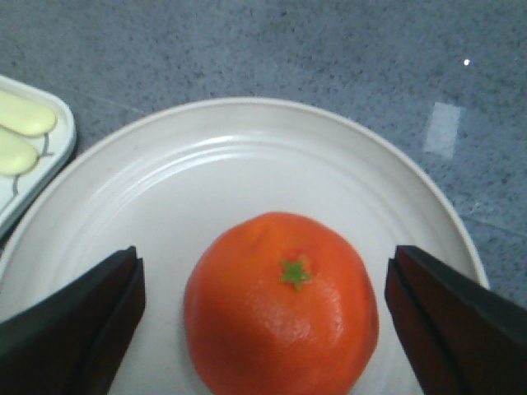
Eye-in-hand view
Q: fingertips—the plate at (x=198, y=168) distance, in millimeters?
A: 101 mm
